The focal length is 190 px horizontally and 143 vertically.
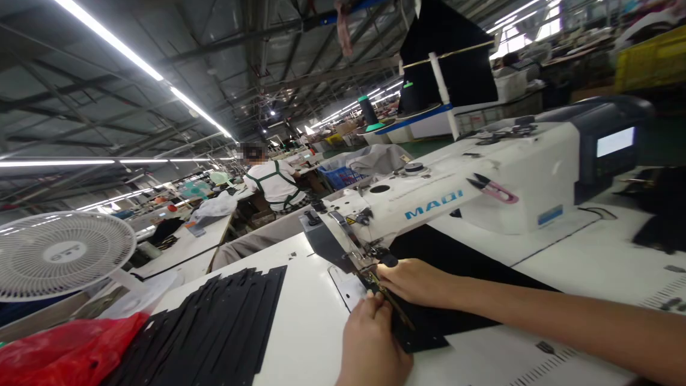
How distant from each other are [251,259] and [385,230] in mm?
488

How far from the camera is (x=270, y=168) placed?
4.651ft

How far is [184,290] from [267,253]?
0.302 metres

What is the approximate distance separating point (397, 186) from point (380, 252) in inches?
5.15

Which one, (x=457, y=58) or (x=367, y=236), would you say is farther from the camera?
(x=457, y=58)

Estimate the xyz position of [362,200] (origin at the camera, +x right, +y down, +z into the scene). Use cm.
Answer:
(2.5, 1.4, 27.8)

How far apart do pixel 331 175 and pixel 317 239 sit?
54.07 inches

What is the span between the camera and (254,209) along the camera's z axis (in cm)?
233.2

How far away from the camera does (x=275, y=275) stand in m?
0.465

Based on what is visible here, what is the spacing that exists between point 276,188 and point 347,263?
1287 millimetres

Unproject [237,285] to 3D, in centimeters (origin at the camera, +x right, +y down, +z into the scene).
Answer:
(-27.3, 31.7, 45.9)

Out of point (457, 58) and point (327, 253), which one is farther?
point (457, 58)

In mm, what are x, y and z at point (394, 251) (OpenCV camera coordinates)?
(113, 175, 459)

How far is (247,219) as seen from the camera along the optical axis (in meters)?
1.901

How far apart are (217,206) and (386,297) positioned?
1.369 m

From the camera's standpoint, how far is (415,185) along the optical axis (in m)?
0.286

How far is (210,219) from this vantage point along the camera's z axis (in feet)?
4.356

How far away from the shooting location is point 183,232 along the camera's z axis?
135.7 cm

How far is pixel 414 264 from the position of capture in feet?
1.024

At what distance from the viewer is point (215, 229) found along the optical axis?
119.4 centimetres
